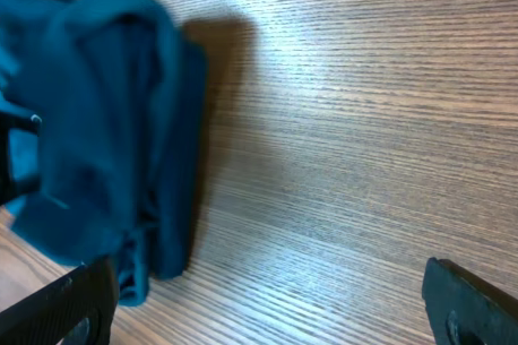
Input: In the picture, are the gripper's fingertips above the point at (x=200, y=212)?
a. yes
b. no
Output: b.
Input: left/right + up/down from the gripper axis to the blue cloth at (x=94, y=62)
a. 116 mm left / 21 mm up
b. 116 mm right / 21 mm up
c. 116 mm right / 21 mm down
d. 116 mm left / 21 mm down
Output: a.
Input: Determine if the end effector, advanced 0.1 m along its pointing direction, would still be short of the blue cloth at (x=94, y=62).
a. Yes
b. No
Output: a.
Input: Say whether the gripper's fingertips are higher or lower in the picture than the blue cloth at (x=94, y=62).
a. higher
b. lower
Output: b.
